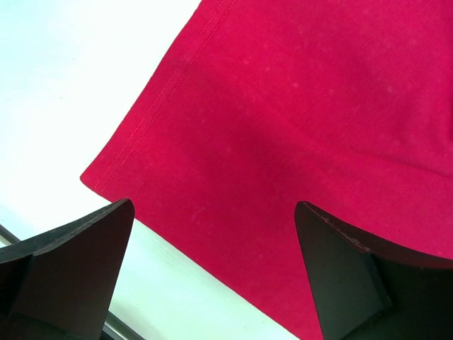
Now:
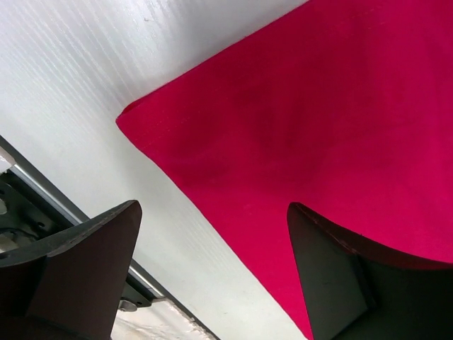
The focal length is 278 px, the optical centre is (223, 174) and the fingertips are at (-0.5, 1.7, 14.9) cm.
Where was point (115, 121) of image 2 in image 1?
[79, 178]
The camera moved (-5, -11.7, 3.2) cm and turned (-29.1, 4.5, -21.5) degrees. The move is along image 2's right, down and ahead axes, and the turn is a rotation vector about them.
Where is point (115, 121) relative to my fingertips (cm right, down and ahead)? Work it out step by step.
Same point in image 1: (79, 178)
Lens distortion: small
Corrected for the turn = (79, 178) rotated by (29.1, -4.5, 21.5) degrees = (59, -53)
Disparity in y = -53 - 121 = -174 px
Pixels from centre = -53 - 174 = -227 px
Depth = (focal length · move down - pixels from centre · move ahead) / disparity = (278 · (-11.7) - (-227) · 3.2) / (-174) = (-3252.6 - (-726.4)) / (-174) = -2526.2 / (-174) = 14.5 cm
Right of the camera = (x - centre x) · depth / focal length = (115 - 223) · 14.5 / 278 = -5.6 cm
Down from the camera = (y - centre y) · depth / focal length = (121 - 174) · 14.5 / 278 = -2.8 cm
From the fingertips = (right, down, depth) - fingertips = (-5.6, -2.8, 14.5) - (-0.5, 1.7, 14.9) = (-5.1, -4.5, -0.4) cm
Between the fingers? no
